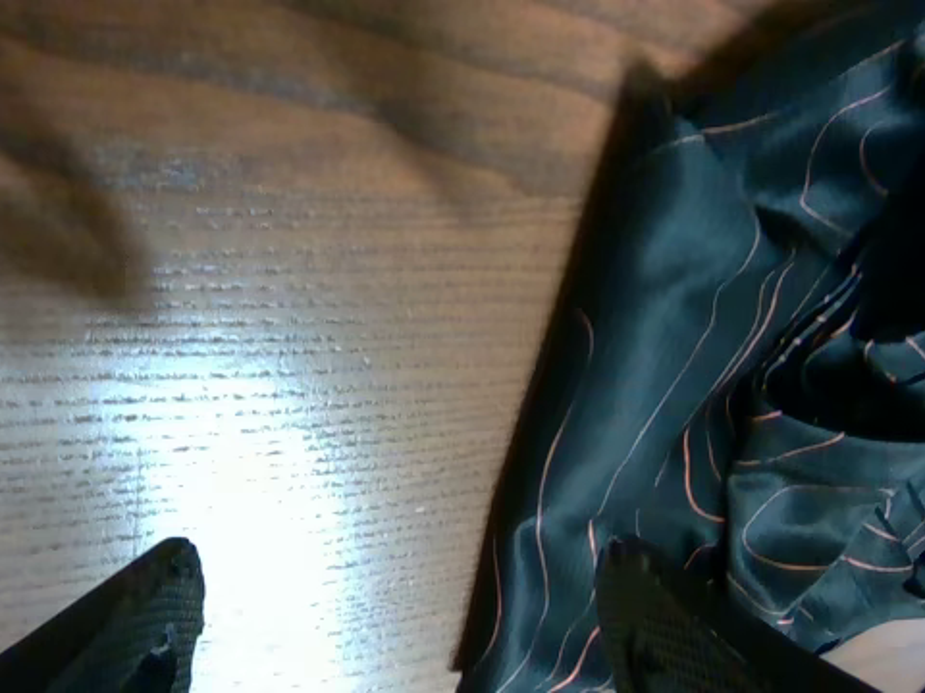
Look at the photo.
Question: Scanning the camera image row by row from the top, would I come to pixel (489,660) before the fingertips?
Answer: no

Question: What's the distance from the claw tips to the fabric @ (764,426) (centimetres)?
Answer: 15.2 centimetres

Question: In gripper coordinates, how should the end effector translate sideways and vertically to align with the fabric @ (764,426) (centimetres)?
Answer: right: 11.4 centimetres / down: 3.6 centimetres

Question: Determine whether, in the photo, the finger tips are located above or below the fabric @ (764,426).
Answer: below

